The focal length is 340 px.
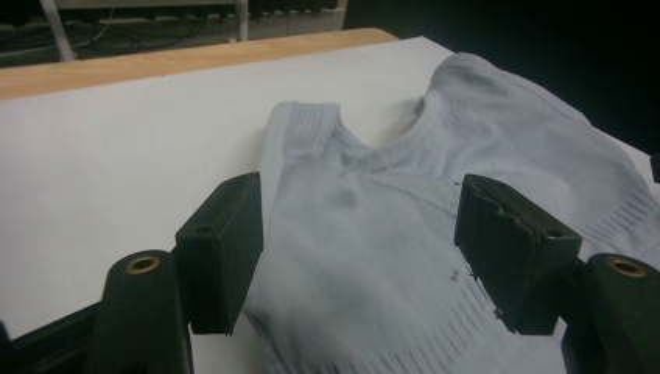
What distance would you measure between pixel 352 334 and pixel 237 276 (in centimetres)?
9.0

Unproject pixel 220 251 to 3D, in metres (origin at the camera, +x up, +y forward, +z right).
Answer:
(-0.013, 0.071, -0.023)

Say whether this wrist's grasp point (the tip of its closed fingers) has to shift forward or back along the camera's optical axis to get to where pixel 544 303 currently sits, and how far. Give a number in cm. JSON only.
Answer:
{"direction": "back", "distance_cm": 4.1}

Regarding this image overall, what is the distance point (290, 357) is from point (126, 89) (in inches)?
10.93

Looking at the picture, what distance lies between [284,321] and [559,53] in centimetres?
78.6

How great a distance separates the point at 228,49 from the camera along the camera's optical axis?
17.28 inches

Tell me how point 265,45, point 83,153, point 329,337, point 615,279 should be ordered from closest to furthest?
point 615,279
point 329,337
point 83,153
point 265,45

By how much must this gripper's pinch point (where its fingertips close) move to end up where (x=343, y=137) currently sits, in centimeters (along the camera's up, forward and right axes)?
(4.6, 14.6, 0.0)

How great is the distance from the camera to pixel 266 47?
1.511 feet

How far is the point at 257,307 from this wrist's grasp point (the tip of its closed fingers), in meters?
0.079

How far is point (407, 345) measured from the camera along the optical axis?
0.153m

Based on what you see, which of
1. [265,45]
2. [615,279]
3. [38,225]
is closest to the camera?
[615,279]

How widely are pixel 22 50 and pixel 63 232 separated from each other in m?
1.826

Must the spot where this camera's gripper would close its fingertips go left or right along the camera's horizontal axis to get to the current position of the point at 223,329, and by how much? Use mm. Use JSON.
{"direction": "left", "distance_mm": 33}

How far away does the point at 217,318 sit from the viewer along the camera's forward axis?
0.074m

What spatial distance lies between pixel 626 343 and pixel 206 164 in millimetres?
243

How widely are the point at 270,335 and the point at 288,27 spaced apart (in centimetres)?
229.9

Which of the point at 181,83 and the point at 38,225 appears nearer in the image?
the point at 38,225

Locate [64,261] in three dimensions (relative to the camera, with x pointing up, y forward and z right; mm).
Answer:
(-39, 177, -141)

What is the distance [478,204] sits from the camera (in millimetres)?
91

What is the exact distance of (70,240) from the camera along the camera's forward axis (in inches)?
7.35

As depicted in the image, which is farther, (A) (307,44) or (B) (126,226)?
(A) (307,44)

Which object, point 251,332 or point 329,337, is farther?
point 251,332

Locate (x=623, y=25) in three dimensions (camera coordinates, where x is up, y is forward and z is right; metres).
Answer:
(0.280, 0.582, 0.507)

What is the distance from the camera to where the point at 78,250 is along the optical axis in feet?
0.602

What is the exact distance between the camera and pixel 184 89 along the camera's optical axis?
1.037 feet

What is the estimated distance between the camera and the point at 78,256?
0.180 meters
